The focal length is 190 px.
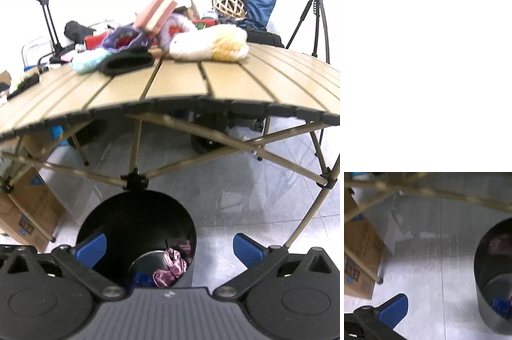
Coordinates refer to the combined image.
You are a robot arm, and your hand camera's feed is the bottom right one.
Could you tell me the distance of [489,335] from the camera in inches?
19.71

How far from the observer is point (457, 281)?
1.962ft

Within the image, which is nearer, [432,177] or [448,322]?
[448,322]

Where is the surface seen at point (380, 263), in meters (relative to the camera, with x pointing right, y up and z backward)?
(-0.175, -0.029, -0.694)

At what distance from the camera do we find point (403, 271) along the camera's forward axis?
25.93 inches

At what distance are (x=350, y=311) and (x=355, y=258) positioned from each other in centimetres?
24.5

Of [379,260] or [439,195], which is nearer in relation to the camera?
[439,195]

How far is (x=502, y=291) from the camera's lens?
0.55 metres

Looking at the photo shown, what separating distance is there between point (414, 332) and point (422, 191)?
42.8cm

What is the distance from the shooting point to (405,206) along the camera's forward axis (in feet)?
2.61

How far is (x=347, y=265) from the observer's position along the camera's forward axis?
0.51m

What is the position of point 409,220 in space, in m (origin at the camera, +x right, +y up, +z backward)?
(-0.077, 0.137, -0.755)

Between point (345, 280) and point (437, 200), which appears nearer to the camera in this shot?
point (345, 280)

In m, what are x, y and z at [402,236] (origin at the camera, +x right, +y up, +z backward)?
(-0.098, 0.073, -0.726)

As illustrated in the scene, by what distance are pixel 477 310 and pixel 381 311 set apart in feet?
1.59

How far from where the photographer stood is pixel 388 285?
25.46 inches

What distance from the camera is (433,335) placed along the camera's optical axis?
53.9 cm

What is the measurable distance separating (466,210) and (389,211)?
0.33 m

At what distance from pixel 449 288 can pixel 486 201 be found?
0.36 meters

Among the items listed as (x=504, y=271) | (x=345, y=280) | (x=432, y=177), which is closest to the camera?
(x=345, y=280)

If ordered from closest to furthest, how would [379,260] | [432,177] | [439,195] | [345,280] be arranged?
[439,195] < [345,280] < [379,260] < [432,177]

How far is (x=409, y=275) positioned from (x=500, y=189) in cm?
50.4

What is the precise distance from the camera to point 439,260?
64.6cm
